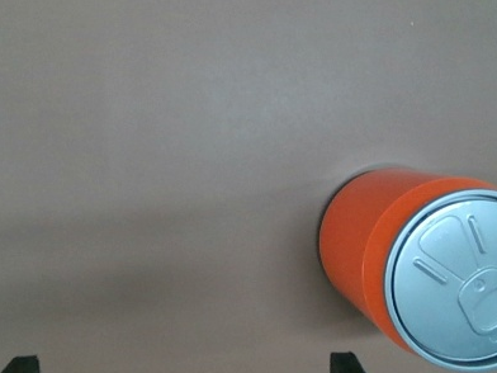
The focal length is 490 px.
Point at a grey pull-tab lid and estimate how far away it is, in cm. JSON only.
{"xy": [476, 265], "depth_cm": 42.6}
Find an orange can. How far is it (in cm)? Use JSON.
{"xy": [450, 263], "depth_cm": 42.6}
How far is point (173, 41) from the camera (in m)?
0.59
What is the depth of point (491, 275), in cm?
42.7
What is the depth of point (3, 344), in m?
0.62
